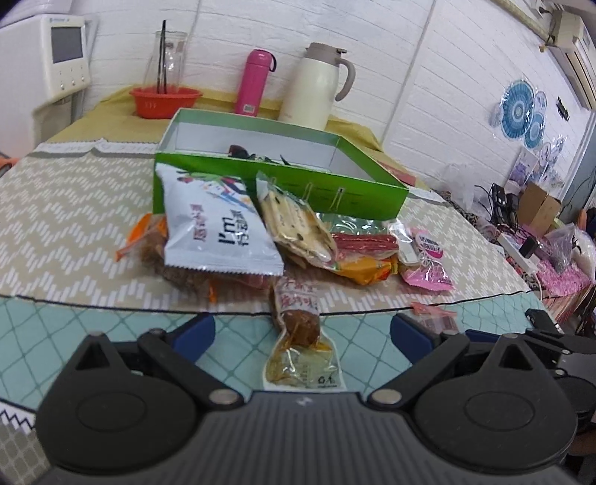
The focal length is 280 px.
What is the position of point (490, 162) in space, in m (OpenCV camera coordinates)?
(0.870, -0.407, 1.068)

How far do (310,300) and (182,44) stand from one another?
2.060 ft

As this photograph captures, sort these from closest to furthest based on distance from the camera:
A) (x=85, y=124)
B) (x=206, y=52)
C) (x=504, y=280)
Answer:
(x=504, y=280), (x=85, y=124), (x=206, y=52)

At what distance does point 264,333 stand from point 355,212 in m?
0.179

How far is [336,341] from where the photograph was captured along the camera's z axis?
0.644 ft

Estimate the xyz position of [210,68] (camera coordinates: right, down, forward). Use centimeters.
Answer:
(-25.8, -48.2, 59.7)

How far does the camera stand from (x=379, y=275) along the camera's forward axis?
242mm

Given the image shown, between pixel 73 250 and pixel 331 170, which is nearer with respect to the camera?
pixel 73 250

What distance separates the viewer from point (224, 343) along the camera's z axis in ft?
0.548

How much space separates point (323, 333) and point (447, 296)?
17.3 centimetres

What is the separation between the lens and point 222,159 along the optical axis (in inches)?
8.71

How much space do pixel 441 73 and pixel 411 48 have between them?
0.518ft

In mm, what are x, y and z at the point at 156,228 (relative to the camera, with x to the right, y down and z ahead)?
(-101, -13, 167)

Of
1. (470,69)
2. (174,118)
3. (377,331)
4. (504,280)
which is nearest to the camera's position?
(377,331)

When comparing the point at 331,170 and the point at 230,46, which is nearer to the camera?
the point at 331,170

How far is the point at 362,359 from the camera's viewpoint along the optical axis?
18.9 cm

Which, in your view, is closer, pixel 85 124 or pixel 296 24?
pixel 85 124

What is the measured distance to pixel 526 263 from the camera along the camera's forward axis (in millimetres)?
677

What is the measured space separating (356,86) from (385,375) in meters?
0.813

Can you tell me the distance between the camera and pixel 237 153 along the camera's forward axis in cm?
37.5

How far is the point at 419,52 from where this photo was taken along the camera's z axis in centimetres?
68.9

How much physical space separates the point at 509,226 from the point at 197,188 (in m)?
1.240

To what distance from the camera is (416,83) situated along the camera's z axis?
0.761m
